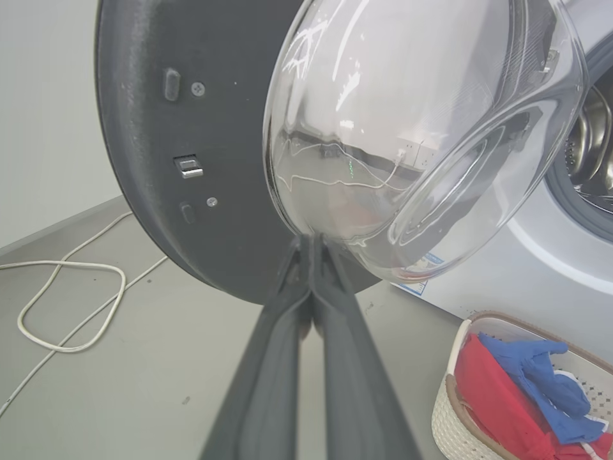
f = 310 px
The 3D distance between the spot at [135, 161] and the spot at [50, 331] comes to six hundred ninety millimetres.
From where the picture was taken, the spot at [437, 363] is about six hundred nine millimetres away.
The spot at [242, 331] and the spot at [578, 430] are five hundred seventy-two millimetres apart.
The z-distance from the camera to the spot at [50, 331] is six hundred fifty-seven millimetres.
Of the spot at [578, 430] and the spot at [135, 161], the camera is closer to the spot at [135, 161].
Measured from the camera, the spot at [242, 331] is six hundred sixty-four millimetres away.
